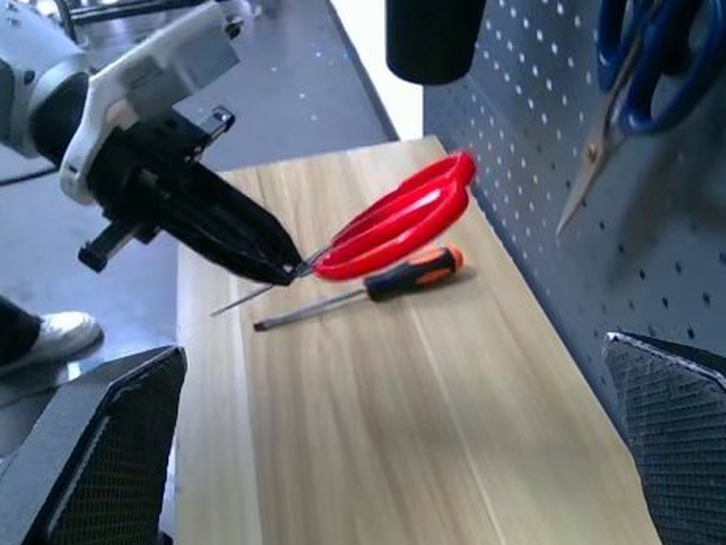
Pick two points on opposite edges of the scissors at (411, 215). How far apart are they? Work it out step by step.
Physical span ≈ 8.7 cm
Endpoints: (327, 279), (475, 167)
Span in pixels = √((475 − 327)² + (279 − 167)²) = 186 px
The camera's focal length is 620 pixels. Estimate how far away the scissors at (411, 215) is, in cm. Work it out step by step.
Depth = focal length × physical span / span in pixels = 620 × 8.7 / 186 = 29.0 cm
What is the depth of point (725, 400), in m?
0.073
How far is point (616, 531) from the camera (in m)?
0.351
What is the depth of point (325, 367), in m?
0.469
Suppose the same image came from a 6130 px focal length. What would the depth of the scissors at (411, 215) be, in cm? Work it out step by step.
Depth = focal length × physical span / span in pixels = 6130 × 8.7 / 186 = 286.7 cm
